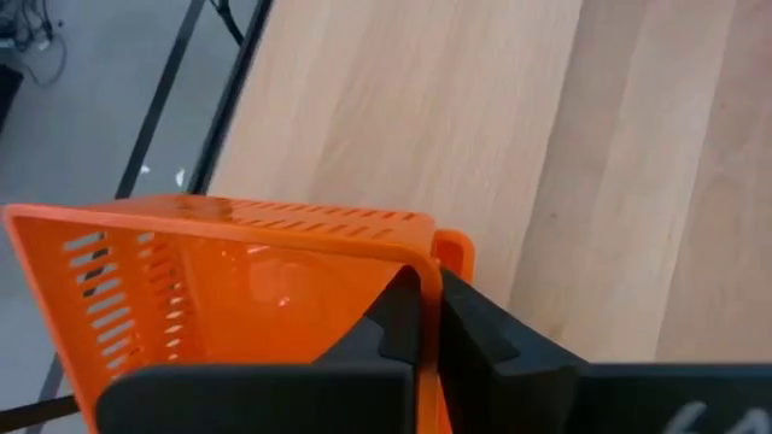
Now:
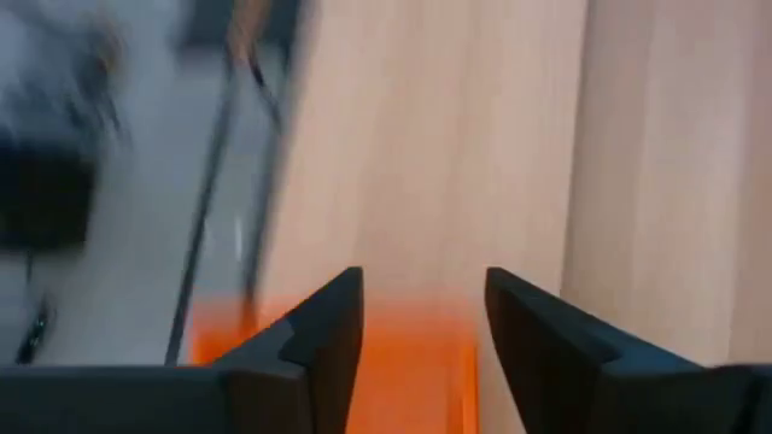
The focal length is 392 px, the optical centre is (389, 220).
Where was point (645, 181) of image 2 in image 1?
[634, 97]
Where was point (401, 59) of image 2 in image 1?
out of view
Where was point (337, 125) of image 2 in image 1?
out of view
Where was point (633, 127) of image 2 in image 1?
[631, 44]
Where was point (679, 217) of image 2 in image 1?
[660, 135]
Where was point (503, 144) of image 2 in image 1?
[506, 30]
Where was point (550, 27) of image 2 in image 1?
out of view
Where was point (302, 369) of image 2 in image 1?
on the gripper
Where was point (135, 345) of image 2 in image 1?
hidden
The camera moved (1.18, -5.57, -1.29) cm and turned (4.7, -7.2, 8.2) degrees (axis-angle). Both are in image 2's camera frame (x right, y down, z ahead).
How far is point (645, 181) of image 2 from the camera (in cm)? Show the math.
In image 1: (634, 97)
Lens distortion: small
Corrected for the turn = (634, 97) rotated by (-4.7, 7.2, -8.2) degrees = (681, 83)
Shift in y = 83 - 181 = -98 px
Pixels from centre = 83 - 220 = -137 px
Depth = (focal length × move down - pixels from centre × move ahead) / shift = (392 × (-5.57) - (-137) × (-1.29)) / (-98) = (-2183.44 - 176.73) / (-98) = -2360.17 / (-98) = 24.1 cm
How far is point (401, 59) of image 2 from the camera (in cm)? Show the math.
In image 1: out of view, so can't triangulate
Estimated depth ≈ 28.0 cm
